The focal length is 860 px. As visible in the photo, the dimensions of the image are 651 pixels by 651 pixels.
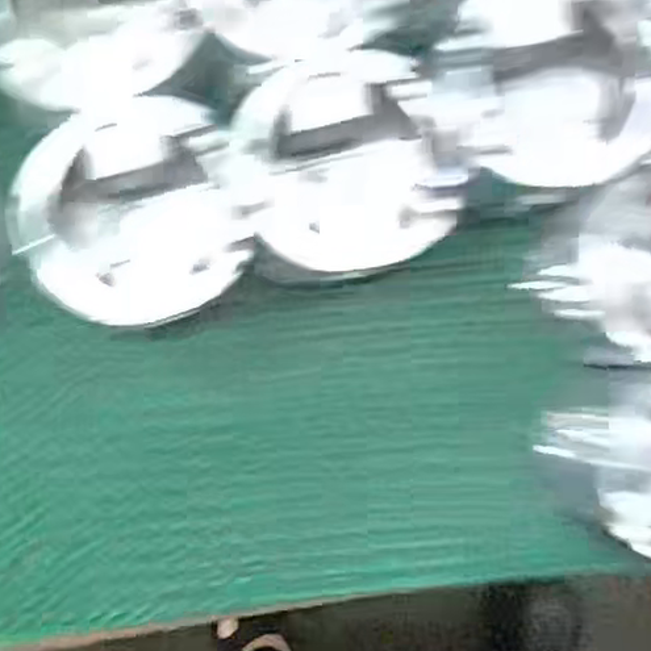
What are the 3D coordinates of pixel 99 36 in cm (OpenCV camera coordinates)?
(-10.6, -13.3, 39.7)

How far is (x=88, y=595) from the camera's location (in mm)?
422

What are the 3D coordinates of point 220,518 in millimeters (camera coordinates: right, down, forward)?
(-57, 103, 442)

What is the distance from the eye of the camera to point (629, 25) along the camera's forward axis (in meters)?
0.40

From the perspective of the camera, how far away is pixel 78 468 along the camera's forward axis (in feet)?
1.40

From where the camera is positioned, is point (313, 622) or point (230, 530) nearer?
point (230, 530)

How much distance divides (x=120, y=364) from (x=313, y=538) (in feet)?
0.45

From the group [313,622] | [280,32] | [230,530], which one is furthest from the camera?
[313,622]

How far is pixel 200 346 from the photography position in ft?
1.47

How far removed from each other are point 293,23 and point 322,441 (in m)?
0.21

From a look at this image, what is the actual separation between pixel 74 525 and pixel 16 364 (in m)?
0.09

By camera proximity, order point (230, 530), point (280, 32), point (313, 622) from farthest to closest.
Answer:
point (313, 622) → point (230, 530) → point (280, 32)

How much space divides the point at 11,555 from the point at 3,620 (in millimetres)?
32

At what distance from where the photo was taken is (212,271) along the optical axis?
0.37 m

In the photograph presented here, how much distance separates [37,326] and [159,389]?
71mm

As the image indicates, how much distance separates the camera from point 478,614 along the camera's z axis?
113.4 cm

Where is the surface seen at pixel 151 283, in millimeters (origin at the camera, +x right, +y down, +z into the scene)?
(-77, -18, 367)

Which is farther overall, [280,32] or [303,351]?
[303,351]

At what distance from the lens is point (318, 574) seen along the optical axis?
45.0 cm

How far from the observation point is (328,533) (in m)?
0.46

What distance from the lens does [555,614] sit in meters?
1.10

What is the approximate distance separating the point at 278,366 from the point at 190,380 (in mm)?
49
